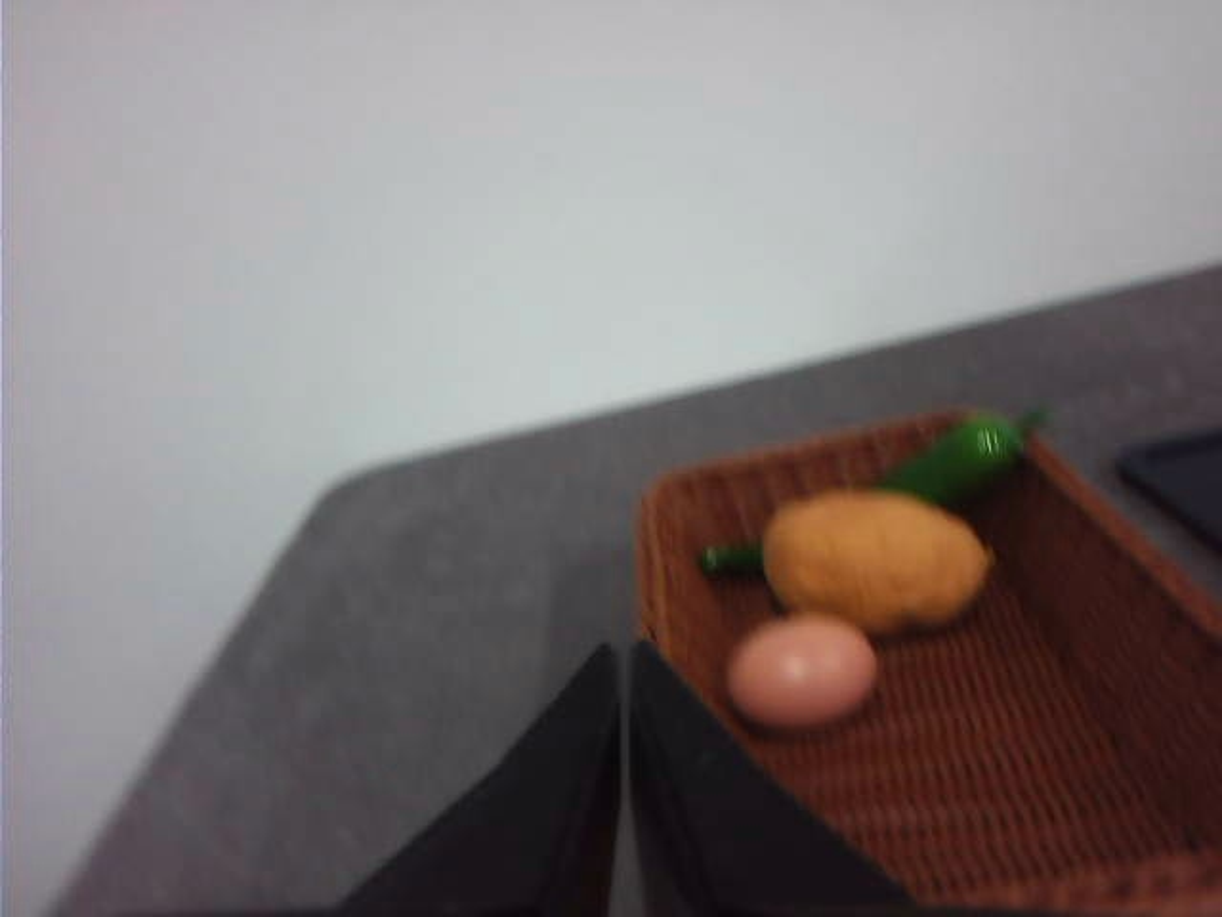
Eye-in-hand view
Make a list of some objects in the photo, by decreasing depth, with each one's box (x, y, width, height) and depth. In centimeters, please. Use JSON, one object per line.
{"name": "dark flat object", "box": [1117, 428, 105, 122], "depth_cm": 46.8}
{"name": "green pepper", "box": [699, 411, 345, 162], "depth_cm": 40.5}
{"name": "pink egg-shaped object", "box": [727, 613, 151, 117], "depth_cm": 33.1}
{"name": "brown tray", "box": [638, 411, 584, 504], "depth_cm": 31.7}

